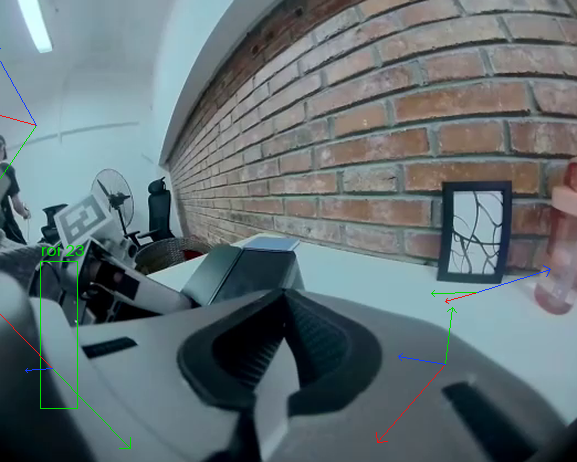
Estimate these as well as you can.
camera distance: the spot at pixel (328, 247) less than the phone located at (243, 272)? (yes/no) No
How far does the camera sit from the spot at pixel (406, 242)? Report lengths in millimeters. 278
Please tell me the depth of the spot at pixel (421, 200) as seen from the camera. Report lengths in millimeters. 237
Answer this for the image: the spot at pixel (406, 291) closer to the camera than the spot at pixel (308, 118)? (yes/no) Yes
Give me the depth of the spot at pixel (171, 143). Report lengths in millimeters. 1235
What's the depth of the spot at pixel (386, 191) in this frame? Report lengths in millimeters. 275
